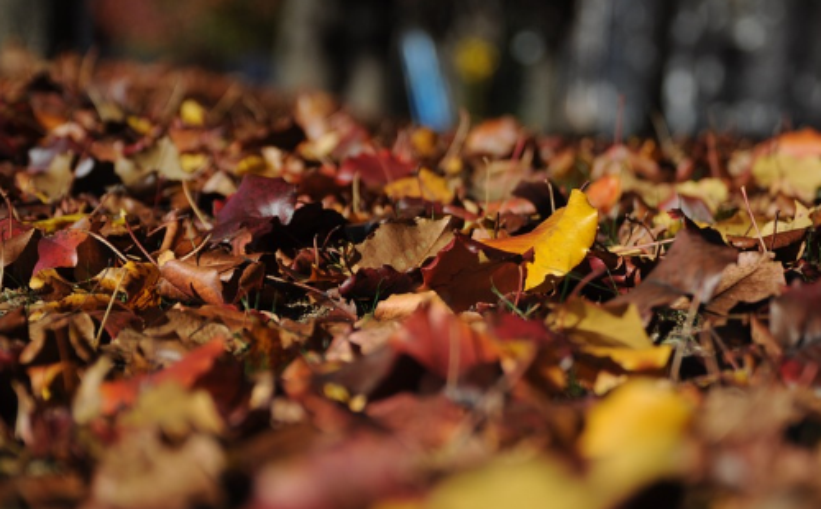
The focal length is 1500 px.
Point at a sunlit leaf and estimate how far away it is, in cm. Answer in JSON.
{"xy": [555, 240], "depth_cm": 100.8}
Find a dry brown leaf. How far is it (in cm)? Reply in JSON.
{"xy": [404, 243], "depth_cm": 104.1}
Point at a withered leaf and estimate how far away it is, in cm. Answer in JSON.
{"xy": [682, 273], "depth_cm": 91.1}
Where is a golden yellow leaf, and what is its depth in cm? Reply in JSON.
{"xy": [636, 437], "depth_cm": 70.3}
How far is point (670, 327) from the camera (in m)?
0.963
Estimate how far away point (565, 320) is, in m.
0.861
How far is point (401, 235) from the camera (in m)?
1.040
